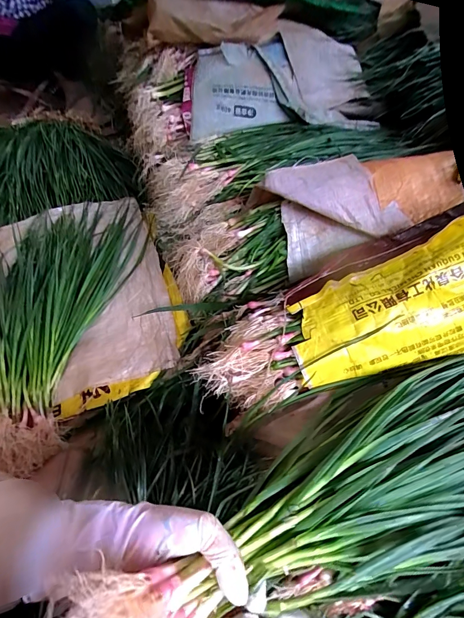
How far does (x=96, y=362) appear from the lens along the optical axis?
69.9 cm

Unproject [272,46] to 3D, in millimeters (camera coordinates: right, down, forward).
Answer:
(92, -599, 809)

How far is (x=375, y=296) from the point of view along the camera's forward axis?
1.570 feet

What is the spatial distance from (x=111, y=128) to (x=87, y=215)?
530mm

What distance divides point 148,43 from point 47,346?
2.221 ft

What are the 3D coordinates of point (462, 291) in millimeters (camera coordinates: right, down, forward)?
(302, -22, 463)

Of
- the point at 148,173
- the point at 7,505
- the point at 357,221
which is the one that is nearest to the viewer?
the point at 7,505

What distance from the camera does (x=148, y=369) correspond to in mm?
676

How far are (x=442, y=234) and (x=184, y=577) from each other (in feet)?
1.654

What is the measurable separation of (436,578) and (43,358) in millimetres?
713

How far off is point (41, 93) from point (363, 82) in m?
1.054

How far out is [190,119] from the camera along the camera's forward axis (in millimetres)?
802

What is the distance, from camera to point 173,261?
71.9cm

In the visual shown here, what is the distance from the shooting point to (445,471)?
38.9 cm

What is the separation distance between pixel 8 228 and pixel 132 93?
0.471 metres

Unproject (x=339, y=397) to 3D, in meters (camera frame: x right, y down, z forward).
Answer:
(0.140, 0.115, 0.460)

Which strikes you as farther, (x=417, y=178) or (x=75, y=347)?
(x=75, y=347)

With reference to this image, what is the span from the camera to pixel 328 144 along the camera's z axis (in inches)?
29.04

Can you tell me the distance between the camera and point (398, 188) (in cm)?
59.0

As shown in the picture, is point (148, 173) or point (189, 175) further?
point (148, 173)

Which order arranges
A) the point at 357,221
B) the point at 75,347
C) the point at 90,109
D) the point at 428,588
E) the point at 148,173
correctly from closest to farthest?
the point at 428,588 < the point at 357,221 < the point at 75,347 < the point at 148,173 < the point at 90,109

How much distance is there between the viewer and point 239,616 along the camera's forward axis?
0.265m

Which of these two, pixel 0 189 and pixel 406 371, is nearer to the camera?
pixel 406 371
